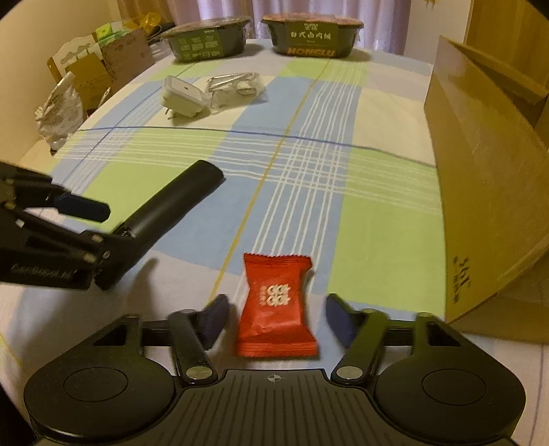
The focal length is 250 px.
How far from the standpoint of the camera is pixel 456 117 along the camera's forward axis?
17.7 centimetres

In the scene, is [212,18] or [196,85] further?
[212,18]

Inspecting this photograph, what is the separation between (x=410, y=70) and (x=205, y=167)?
19.11 inches

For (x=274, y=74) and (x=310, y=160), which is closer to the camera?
(x=310, y=160)

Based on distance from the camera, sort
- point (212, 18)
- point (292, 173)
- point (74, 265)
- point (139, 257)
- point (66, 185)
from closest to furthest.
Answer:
1. point (74, 265)
2. point (139, 257)
3. point (292, 173)
4. point (66, 185)
5. point (212, 18)

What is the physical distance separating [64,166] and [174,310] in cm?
32.6

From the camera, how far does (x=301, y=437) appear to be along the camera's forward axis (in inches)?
1.46

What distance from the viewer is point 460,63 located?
0.490ft

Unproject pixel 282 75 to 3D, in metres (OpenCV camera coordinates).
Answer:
(0.015, -0.267, 0.373)

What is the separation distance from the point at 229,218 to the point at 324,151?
12.3 centimetres

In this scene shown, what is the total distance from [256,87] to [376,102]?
0.574 feet

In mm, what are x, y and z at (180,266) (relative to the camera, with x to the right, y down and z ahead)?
(-72, 24, 187)

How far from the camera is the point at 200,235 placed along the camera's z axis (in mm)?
203

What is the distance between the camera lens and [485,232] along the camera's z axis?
0.116 m

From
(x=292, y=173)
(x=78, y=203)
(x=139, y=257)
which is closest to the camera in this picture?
(x=78, y=203)

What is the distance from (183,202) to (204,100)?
0.180 metres

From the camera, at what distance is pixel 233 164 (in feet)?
0.820

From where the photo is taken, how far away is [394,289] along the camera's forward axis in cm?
16.6

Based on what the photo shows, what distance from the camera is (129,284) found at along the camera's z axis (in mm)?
179

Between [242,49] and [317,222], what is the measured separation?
48.9 cm

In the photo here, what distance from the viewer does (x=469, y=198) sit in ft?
0.478

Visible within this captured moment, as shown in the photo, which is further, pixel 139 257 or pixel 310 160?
pixel 310 160

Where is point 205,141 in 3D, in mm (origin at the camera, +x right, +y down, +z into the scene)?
(-80, -109, 279)
